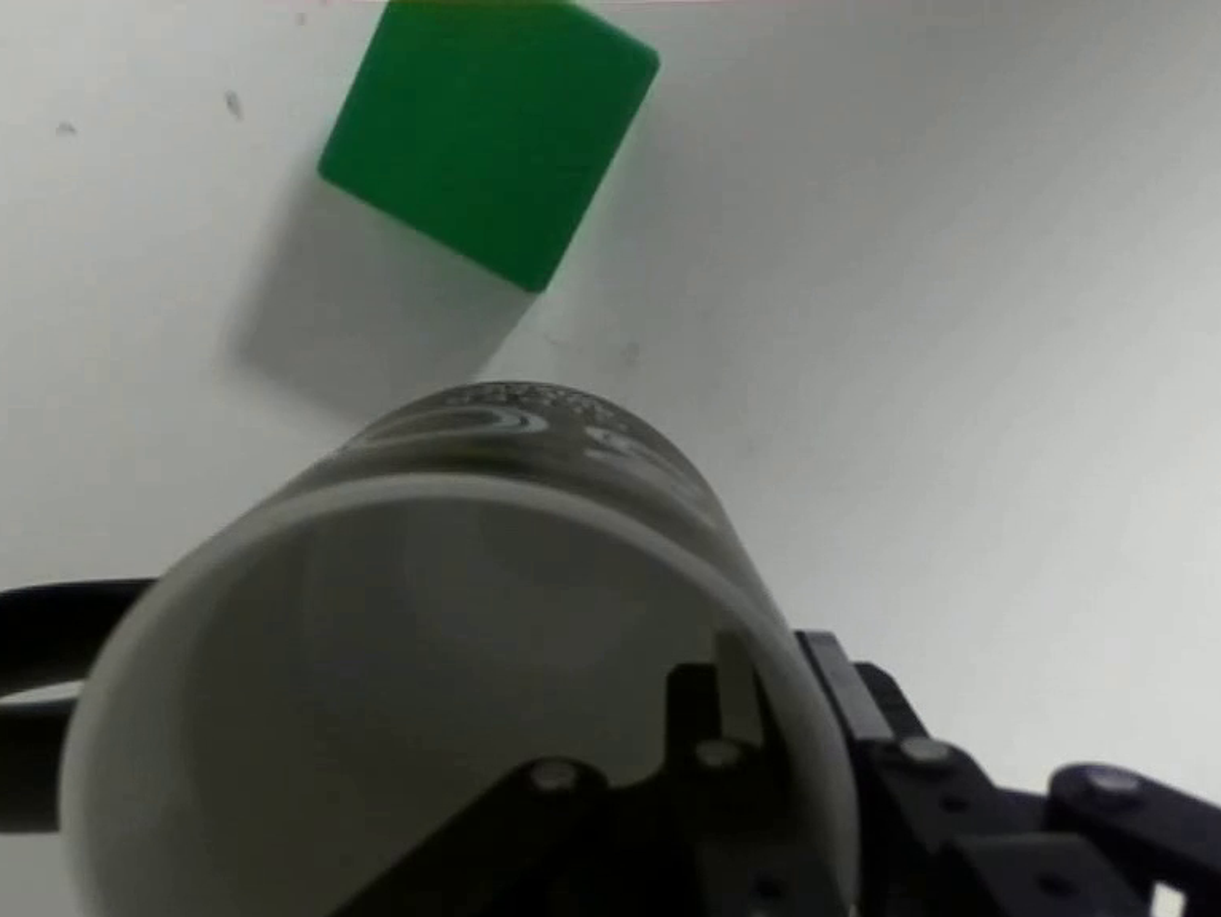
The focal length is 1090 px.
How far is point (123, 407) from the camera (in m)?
0.277
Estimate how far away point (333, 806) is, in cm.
18.6
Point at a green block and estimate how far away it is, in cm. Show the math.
Pixel: (501, 82)
Opposite edges: (366, 54), (603, 174)
Apparent span = √((603 − 366)² + (174 − 54)²) = 266 px
Real span ≈ 4.9 cm
Depth = focal length × real span / apparent span = 1090 × 4.9 / 266 = 20.1 cm
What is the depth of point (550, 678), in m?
0.214
